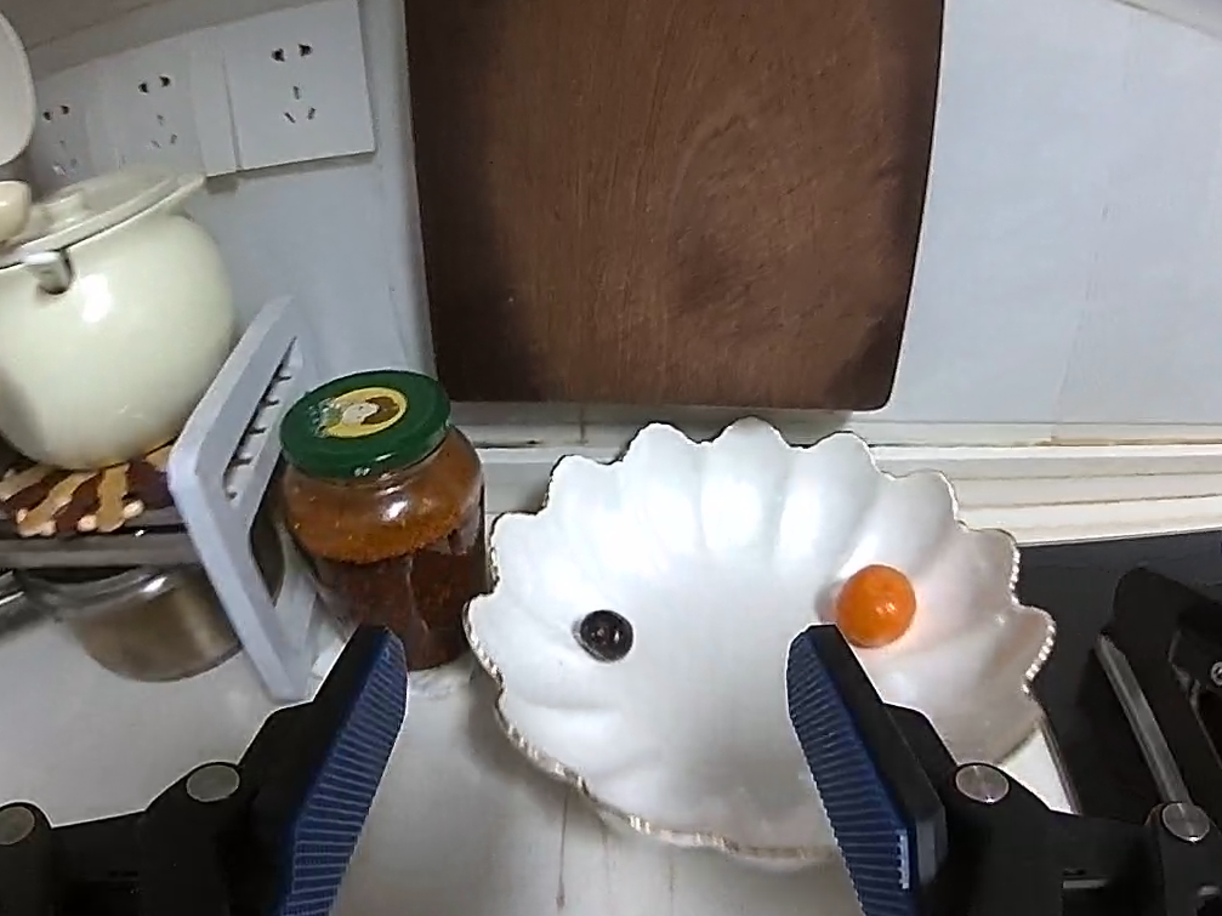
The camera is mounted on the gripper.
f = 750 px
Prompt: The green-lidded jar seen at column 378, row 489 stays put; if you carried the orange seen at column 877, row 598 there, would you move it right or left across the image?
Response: Left

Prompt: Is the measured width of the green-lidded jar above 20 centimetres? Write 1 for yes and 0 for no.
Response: 0

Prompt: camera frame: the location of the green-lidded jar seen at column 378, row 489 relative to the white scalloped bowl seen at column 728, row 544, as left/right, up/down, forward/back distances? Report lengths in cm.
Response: Left: 17.9 centimetres / up: 4.1 centimetres / back: 12.6 centimetres

